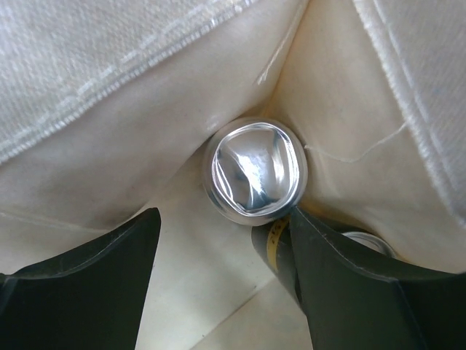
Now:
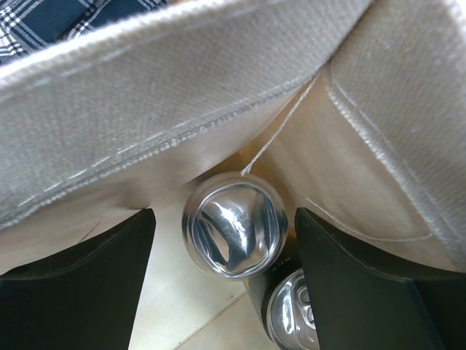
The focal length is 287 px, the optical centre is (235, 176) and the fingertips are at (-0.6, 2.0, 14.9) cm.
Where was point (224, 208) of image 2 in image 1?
[243, 146]
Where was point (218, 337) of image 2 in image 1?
[244, 326]
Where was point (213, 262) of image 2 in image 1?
[235, 203]
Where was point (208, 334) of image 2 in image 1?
[233, 324]
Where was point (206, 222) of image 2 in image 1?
[225, 162]
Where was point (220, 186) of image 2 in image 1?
[237, 127]
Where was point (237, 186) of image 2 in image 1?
[254, 127]
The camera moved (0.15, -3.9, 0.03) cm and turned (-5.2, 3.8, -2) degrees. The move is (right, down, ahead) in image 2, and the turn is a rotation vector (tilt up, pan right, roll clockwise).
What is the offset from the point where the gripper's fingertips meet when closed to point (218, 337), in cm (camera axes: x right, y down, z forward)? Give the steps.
Match in image 1: (244, 326)
Lens distortion: small
With the camera's turn undone = (244, 326) rotated by (5.2, -3.8, 2) degrees = (220, 294)
Parallax in y = 294 - 337 = -43 px
Pixels from centre = 294 - 176 = 118 px
Depth = (focal length * move down - pixels from centre * move ahead) / parallax = (287 * (-3.9) - 118 * 0.03) / (-43) = (-1119.3 - 3.54) / (-43) = -1122.84 / (-43) = 26.1 cm
Right of the camera ~ -1.5 cm
Down from the camera ~ 14.9 cm
Offset = (right, down, depth) - fingertips = (-1.5, 14.9, 26.1) - (-0.6, 2.0, 14.9) = (-0.9, 12.9, 11.2) cm
Between the fingers? no
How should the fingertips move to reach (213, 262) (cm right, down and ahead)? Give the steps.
Match in image 1: (235, 203)
Lens distortion: small
With the camera's turn undone = (235, 203) rotated by (5.2, -3.8, 2) degrees = (215, 177)
Parallax in y = 177 - 262 = -85 px
Pixels from centre = 177 - 176 = 1 px
Depth = (focal length * move down - pixels from centre * move ahead) / parallax = (287 * (-3.9) - 1 * 0.03) / (-85) = (-1119.3 - 0.03) / (-85) = -1119.33 / (-85) = 13.2 cm
Right of the camera = (x - centre x) * depth / focal length = (213 - 235) * 13.2 / 287 = -1.0 cm
Down from the camera = (y - centre y) * depth / focal length = (262 - 176) * 13.2 / 287 = 4.0 cm
Offset = (right, down, depth) - fingertips = (-1.0, 4.0, 13.2) - (-0.6, 2.0, 14.9) = (-0.4, 2.0, -1.7) cm
Between the fingers? maybe
